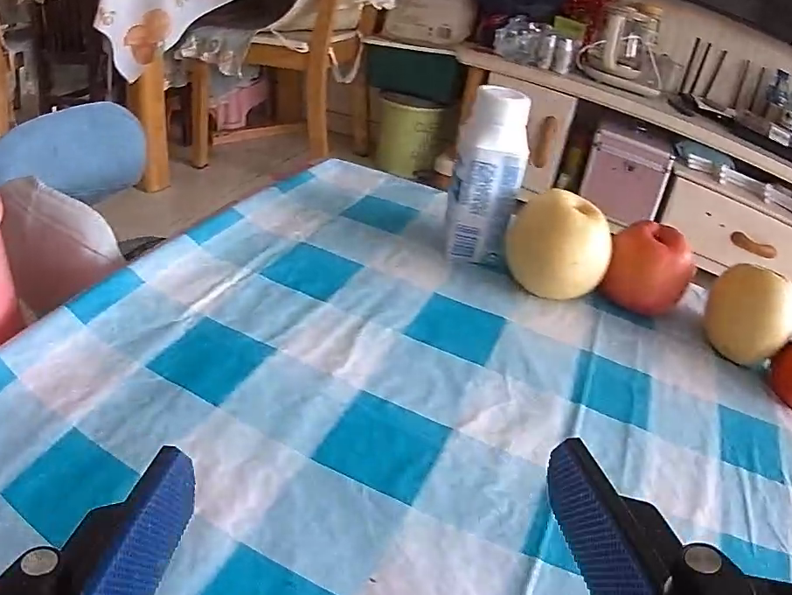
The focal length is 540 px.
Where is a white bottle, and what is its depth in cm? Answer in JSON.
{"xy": [491, 154], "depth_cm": 36.2}
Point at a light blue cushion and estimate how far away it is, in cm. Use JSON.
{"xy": [83, 150], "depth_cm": 61.5}
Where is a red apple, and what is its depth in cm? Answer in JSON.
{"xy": [651, 256], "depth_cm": 35.8}
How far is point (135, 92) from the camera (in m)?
1.246
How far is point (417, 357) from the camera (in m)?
0.324
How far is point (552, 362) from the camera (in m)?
0.334
